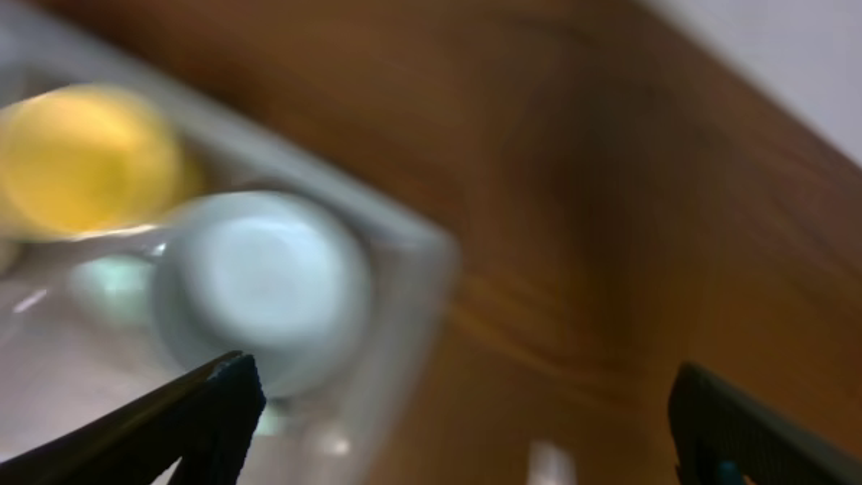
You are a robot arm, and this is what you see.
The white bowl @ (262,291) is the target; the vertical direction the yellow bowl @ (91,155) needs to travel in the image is down.
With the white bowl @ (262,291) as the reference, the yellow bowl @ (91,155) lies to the left in the picture.
